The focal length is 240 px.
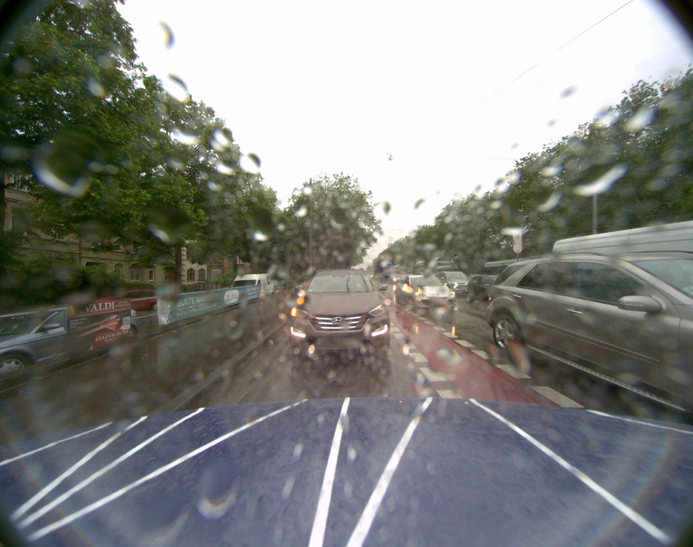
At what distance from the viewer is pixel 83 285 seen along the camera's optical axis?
18.0 metres

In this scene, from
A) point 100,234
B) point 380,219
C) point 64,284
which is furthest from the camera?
point 380,219

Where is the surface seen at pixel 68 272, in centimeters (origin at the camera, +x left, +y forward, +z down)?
(1933, 1685, -25)

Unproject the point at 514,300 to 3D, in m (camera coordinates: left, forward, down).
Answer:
(-2.91, 4.25, 0.42)

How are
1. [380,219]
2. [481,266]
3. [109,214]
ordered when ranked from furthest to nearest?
[481,266] > [380,219] > [109,214]

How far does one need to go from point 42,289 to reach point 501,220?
4868cm

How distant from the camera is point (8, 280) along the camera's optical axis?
870cm

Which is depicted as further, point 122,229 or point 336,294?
point 122,229

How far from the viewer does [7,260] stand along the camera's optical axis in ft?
28.6

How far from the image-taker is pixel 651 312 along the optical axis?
2412mm

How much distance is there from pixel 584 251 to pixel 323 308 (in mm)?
6854

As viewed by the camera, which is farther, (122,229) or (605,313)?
(122,229)

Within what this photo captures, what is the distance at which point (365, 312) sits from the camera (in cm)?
425

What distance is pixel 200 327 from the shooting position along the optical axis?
23.9ft

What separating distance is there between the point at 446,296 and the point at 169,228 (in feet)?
40.7

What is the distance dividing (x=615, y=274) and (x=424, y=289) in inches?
264

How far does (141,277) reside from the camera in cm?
3195

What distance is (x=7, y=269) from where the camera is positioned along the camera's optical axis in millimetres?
8761

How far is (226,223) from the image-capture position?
2058 centimetres

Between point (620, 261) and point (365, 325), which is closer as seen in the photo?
point (365, 325)

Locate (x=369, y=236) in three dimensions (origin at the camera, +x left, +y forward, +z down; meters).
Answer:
(-4.41, 48.85, -7.94)

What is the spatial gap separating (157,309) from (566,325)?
7.90 m

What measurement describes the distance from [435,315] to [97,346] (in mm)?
9269
